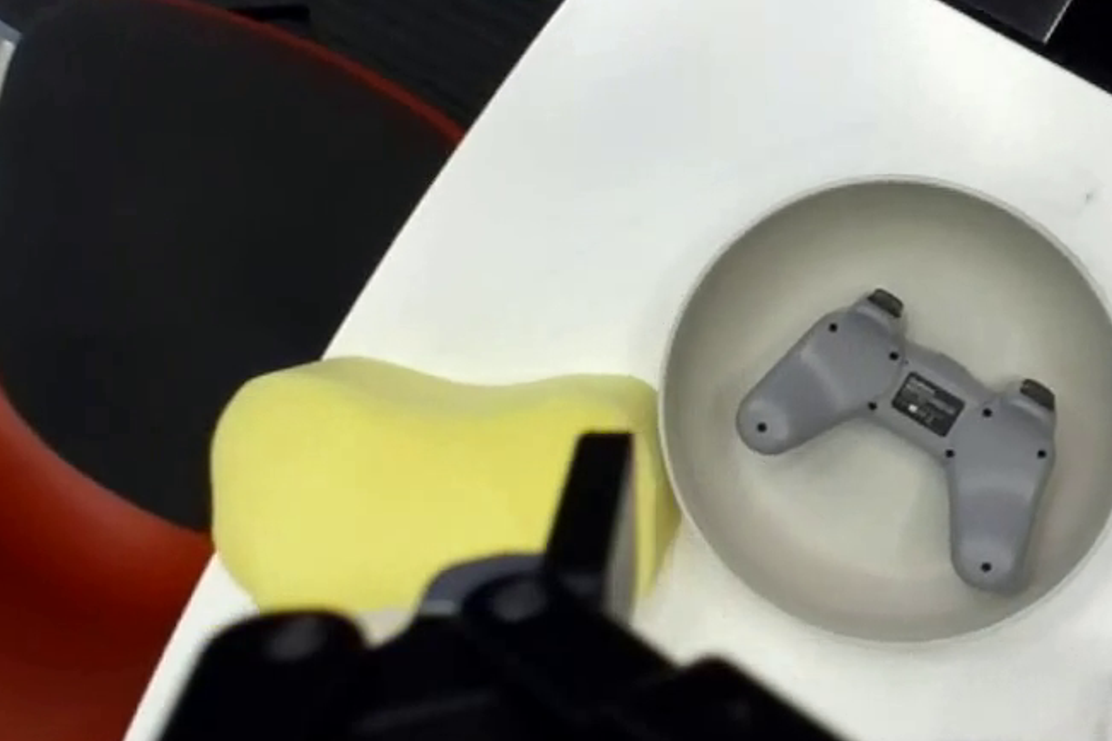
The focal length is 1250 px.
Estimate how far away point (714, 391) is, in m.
0.626
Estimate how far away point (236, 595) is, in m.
0.700
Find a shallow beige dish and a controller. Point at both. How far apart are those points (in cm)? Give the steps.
Shallow beige dish: at (825, 519), depth ~ 63.7 cm
Controller: at (854, 374), depth ~ 58.9 cm
Difference across the image ~ 7.6 cm
Depth difference = 63.7 - 58.9 = 4.8 cm
Straight-line distance = sqrt(difference across the image**2 + depth difference**2) = sqrt(7.6**2 + 4.8**2) = 9.0 cm
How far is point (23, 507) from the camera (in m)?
1.095
